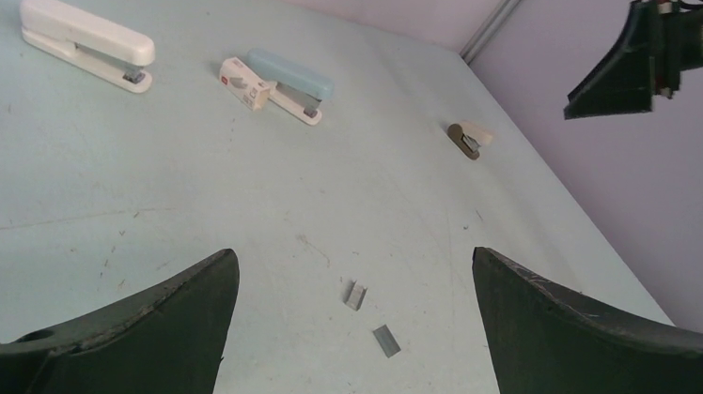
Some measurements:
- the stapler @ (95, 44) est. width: 49 mm
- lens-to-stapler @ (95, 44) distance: 343 mm
